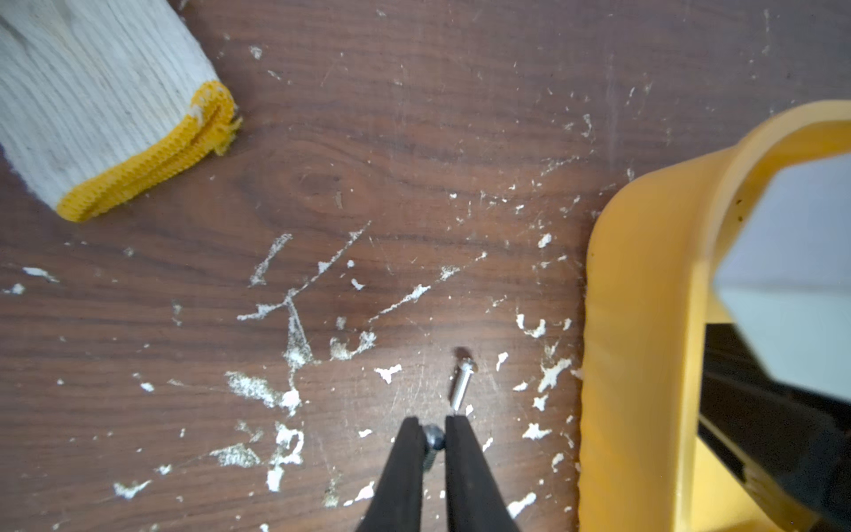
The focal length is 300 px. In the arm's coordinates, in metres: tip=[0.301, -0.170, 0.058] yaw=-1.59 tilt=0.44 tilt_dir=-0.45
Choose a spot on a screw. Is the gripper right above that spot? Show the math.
Screw: pixel (435, 438)
Going straight down, the gripper lands at: (409, 368)
Error right in the picture ≈ 0.001 m
Error up in the picture ≈ 0.001 m
Picture right, in the arm's axes = (cos(yaw), sin(yaw)) = (cos(-1.59), sin(-1.59)) = (-0.019, -1.000)
Picture up, in the arm's axes = (-sin(yaw), cos(yaw)) = (1.000, -0.019)
Move = error right * picture right + error up * picture up = 0.001 * (-0.019, -1.000) + 0.001 * (1.000, -0.019) = (0.001, -0.001) m
New position = tip + move = (0.301, -0.170) + (0.001, -0.001) = (0.302, -0.171) m
Distance to move = sqrt(0.001^2 + (-0.001)^2) = 0.001 m
Lined up (within 0.02 m)? 0.001 < 0.02, so yes
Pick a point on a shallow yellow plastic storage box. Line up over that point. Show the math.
Shallow yellow plastic storage box: pixel (654, 483)
Going straight down, the gripper lands at: (409, 368)
Error right in the picture ≈ 0.075 m
Error up in the picture ≈ -0.020 m
Picture right, in the arm's axes = (cos(yaw), sin(yaw)) = (cos(-1.59), sin(-1.59)) = (-0.019, -1.000)
Picture up, in the arm's axes = (-sin(yaw), cos(yaw)) = (1.000, -0.019)
Move = error right * picture right + error up * picture up = 0.075 * (-0.019, -1.000) + (-0.020) * (1.000, -0.019) = (-0.021, -0.075) m
New position = tip + move = (0.301, -0.170) + (-0.021, -0.075) = (0.280, -0.245) m
Distance to move = sqrt((-0.021)^2 + (-0.075)^2) = 0.078 m
Lined up to begin with (within 0.02 m)? 0.078 >= 0.02, so no
